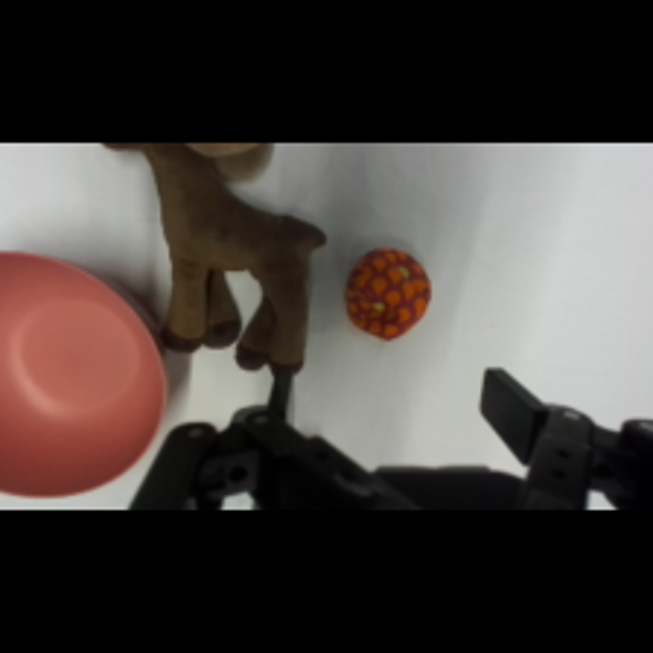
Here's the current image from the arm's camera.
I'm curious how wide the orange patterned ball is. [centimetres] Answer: 5.9 cm.
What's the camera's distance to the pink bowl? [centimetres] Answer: 29.4 cm.
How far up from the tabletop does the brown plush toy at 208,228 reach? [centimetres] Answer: 5.3 cm.
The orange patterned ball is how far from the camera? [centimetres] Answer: 25.0 cm.
